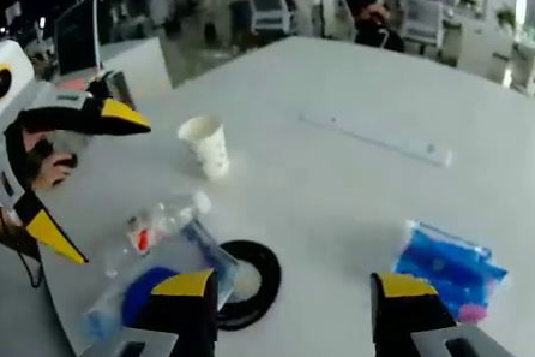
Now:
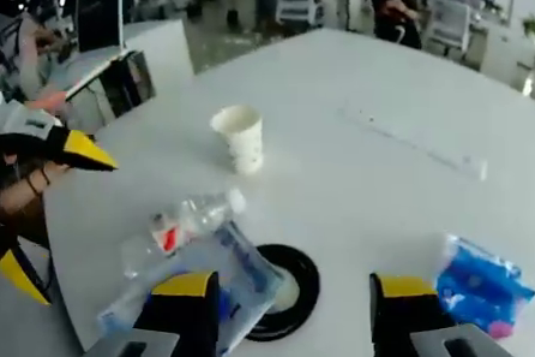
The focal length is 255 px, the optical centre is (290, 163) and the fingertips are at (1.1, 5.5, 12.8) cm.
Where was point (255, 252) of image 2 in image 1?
[218, 247]
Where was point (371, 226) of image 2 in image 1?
[331, 218]
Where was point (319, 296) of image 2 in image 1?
[281, 285]
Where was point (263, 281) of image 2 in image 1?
[222, 271]
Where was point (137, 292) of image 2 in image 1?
[117, 290]
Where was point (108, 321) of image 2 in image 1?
[93, 318]
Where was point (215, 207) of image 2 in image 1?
[183, 208]
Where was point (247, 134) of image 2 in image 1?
[212, 140]
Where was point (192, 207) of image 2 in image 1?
[161, 208]
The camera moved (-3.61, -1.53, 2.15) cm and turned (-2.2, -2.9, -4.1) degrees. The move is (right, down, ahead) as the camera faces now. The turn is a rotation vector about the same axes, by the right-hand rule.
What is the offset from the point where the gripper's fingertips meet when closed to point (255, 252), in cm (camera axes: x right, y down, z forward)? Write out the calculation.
Same point in image 1: (218, 247)
Lens distortion: too large to triangulate
Estimated depth ≈ 21.9 cm
Right of the camera ≈ -3.1 cm
Down from the camera ≈ 8.0 cm
From the fingertips = (right, down, depth) - fingertips = (-3.1, 8.0, 21.9) - (1.1, 5.5, 12.8) = (-4.2, 2.5, 9.1) cm
Between the fingers? no
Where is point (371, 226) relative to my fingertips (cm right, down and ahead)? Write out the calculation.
Same point in image 1: (331, 218)
Lens distortion: too large to triangulate
Estimated depth ≈ 29.9 cm
Right of the camera ≈ 10.0 cm
Down from the camera ≈ 7.8 cm
From the fingertips = (right, down, depth) - fingertips = (10.0, 7.8, 29.9) - (1.1, 5.5, 12.8) = (8.9, 2.3, 17.1) cm
Between the fingers? no
